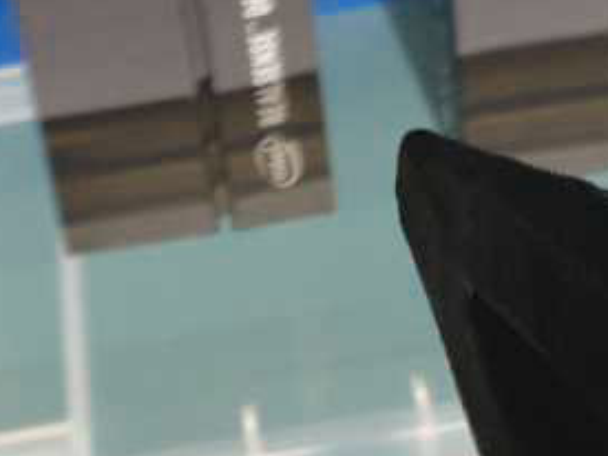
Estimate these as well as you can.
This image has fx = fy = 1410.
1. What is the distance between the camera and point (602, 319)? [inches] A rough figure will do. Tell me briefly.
About 4 in from the camera.
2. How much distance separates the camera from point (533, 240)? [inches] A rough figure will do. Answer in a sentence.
That's 5 in.
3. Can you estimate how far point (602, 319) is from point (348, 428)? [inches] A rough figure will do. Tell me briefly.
Looks like 6 in.
